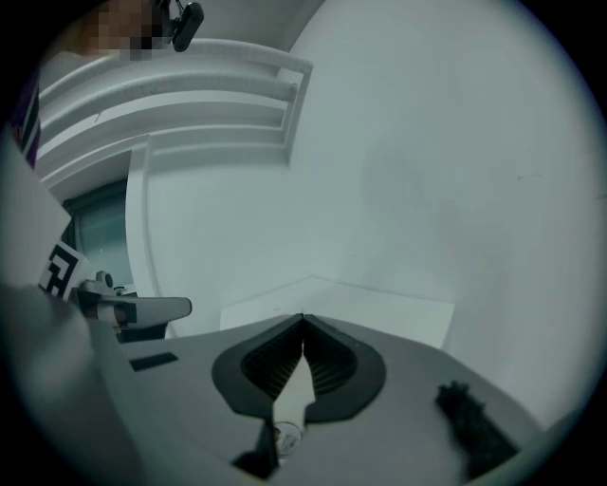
- Which is the closer of the two, point 228,244 or point 379,192?
- point 379,192
- Check if point 240,276 is closer to camera than point 431,285. Return a boolean.
- false
- Give me the depth of point 307,236. Measure in millimeters. No need to be exact.
- 940 millimetres
- Point 301,268 is less than 2000 millimetres from camera, true? Return a boolean.
- true
